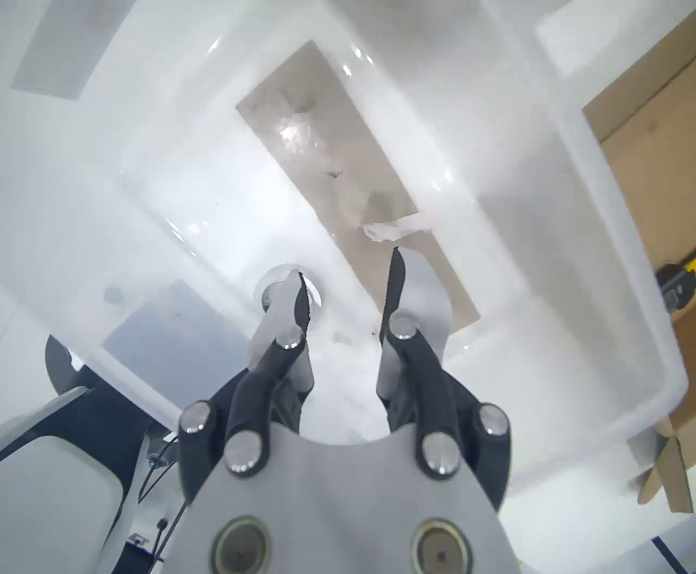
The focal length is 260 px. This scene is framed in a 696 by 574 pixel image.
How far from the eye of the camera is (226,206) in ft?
0.571

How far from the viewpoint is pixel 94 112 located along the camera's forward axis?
154mm

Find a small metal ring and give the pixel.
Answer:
[268,284]

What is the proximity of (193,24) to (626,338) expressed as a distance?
278mm

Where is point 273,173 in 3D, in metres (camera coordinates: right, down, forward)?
(-0.047, -0.066, 0.166)

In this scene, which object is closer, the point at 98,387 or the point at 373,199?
the point at 373,199

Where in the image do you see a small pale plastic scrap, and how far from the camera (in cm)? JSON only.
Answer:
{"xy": [396, 228], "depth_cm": 17.5}

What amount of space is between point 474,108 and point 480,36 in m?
0.038

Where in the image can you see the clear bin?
[599,179]

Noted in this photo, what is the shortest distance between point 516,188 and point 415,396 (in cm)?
15.9

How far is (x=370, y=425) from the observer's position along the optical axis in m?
0.241

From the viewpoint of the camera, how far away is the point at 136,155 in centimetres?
16.3

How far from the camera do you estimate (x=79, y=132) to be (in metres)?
0.158

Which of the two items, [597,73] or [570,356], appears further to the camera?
[570,356]

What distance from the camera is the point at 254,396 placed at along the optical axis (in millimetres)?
69

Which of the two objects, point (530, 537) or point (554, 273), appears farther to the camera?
point (530, 537)

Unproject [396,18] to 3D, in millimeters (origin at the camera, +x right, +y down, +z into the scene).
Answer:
(27, -141, 134)

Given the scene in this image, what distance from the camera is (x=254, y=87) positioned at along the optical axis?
149 millimetres

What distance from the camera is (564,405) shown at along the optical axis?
0.229 meters

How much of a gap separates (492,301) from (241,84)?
22.1 centimetres
